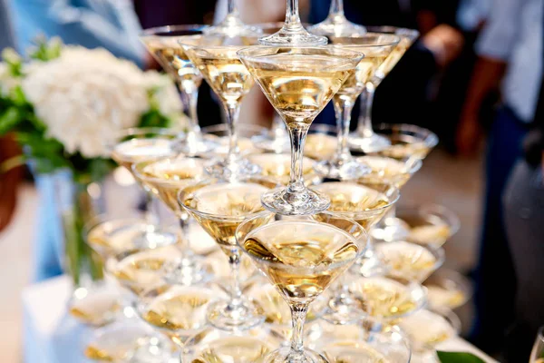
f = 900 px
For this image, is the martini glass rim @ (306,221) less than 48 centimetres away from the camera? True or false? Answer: false
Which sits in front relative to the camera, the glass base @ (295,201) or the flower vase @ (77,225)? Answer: the glass base
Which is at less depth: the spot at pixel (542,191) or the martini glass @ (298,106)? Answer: the martini glass @ (298,106)
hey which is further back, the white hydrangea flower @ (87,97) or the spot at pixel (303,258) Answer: the white hydrangea flower @ (87,97)
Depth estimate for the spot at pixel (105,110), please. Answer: around 110.7 centimetres
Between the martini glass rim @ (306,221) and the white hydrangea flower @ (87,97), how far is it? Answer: around 43.9 centimetres
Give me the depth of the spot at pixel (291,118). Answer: around 76.0 centimetres
